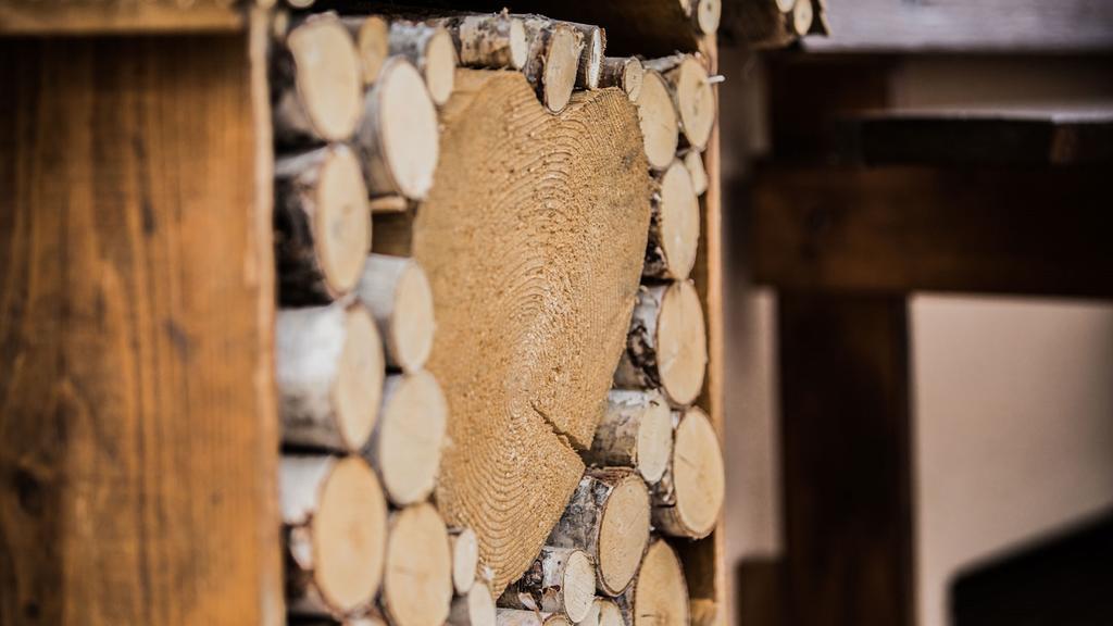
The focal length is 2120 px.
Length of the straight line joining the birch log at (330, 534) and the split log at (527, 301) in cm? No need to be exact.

26

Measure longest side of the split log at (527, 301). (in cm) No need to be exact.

30

